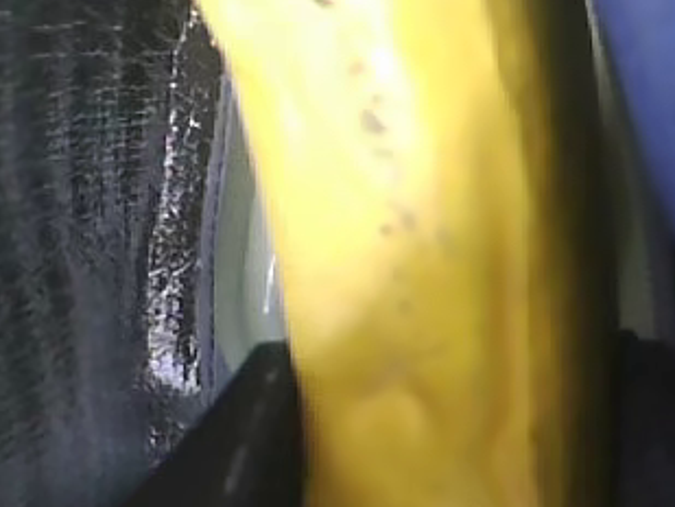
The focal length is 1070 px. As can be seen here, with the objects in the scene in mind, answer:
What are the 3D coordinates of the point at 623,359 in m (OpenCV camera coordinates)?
(0.030, 0.011, 0.110)

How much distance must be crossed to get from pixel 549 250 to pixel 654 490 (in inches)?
0.93

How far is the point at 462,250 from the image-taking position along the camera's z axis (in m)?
0.091

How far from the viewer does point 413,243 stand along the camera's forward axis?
0.301ft

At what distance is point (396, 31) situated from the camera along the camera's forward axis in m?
0.086

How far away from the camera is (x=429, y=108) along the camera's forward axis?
3.45 inches

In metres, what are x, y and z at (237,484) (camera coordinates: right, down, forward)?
(-0.008, 0.019, 0.090)

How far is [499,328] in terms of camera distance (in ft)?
0.305

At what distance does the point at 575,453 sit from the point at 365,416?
2.0cm

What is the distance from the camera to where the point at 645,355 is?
0.108 metres

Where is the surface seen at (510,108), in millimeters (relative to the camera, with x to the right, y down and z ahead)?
(14, -12, 88)

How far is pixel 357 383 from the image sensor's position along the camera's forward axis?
98 mm

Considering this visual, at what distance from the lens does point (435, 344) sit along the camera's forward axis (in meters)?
0.094

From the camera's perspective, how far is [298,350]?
102 mm

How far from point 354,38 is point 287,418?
0.037 metres
